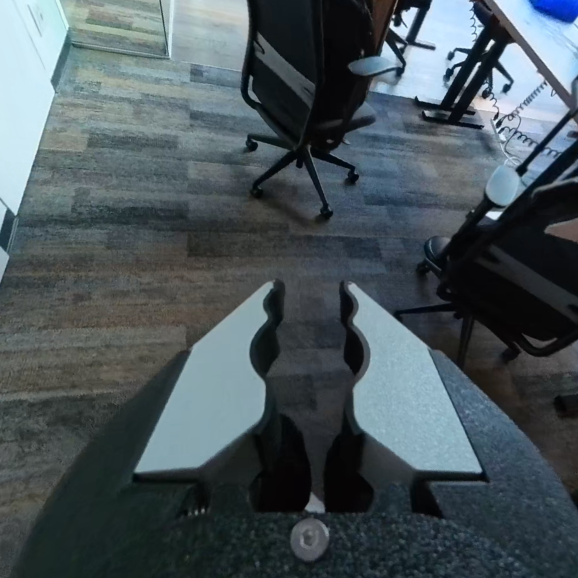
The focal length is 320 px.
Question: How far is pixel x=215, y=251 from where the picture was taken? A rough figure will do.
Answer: about 1.6m

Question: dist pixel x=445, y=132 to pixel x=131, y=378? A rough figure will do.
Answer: about 2.7m

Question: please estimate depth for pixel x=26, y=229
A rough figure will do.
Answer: about 1.5m

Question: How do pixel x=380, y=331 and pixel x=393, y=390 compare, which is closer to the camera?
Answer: pixel x=393, y=390

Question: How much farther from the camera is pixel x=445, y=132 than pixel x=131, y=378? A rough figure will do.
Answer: about 1.3m

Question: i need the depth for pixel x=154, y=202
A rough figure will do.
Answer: about 1.7m

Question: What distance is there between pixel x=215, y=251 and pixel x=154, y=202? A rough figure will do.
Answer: about 0.4m

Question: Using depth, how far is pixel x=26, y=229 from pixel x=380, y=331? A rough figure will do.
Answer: about 1.8m

